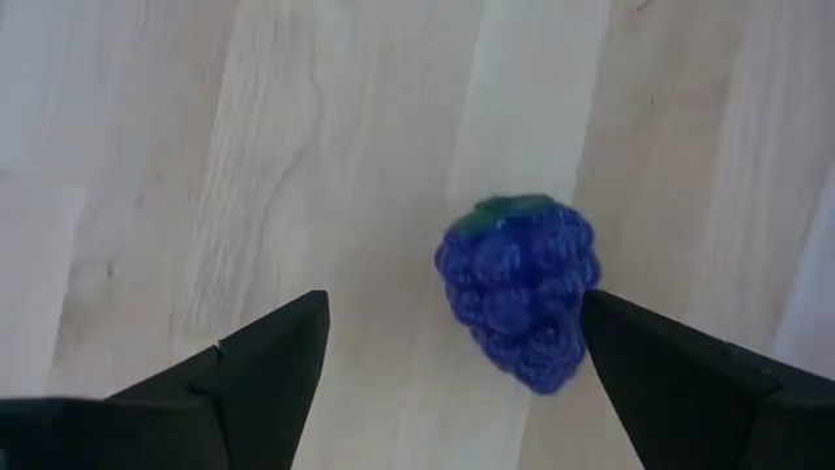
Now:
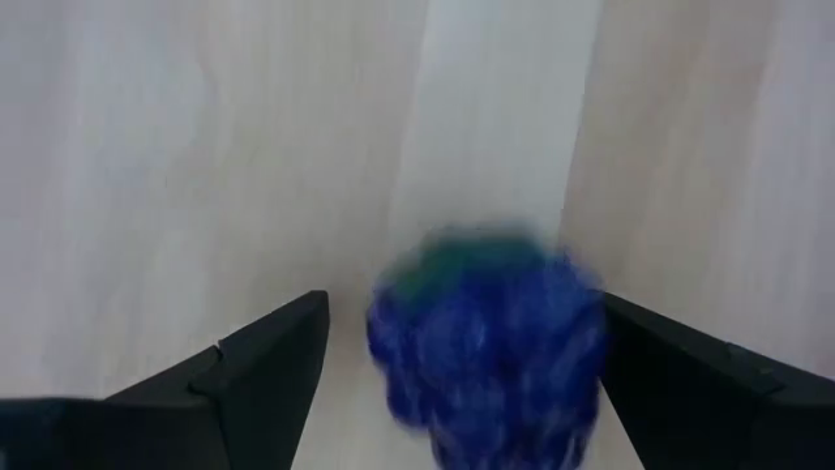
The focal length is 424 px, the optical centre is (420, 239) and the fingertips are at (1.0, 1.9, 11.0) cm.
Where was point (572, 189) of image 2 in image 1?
[581, 176]
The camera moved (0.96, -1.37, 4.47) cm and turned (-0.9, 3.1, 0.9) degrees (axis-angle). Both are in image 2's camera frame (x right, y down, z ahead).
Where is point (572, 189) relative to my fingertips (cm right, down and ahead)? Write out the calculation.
Match in image 1: (581, 176)
Lens distortion: small
With the camera's turn undone = (581, 176) rotated by (0.9, -3.1, -0.9) degrees = (555, 168)
Disparity in y = 168 - 189 = -21 px
Pixels from centre = 168 - 239 = -71 px
Depth = (focal length * move down - pixels from centre * move ahead) / disparity = (424 * (-1.37) - (-71) * 4.47) / (-21) = (-580.88 - (-317.37)) / (-21) = -263.51 / (-21) = 12.5 cm
Right of the camera = (x - centre x) * depth / focal length = (572 - 420) * 12.5 / 424 = 4.5 cm
Down from the camera = (y - centre y) * depth / focal length = (189 - 239) * 12.5 / 424 = -1.5 cm
From the fingertips = (right, down, depth) - fingertips = (4.5, -1.5, 12.5) - (1.0, 1.9, 11.0) = (3.5, -3.4, 1.5) cm
Would the fingertips close on that exact spot? no
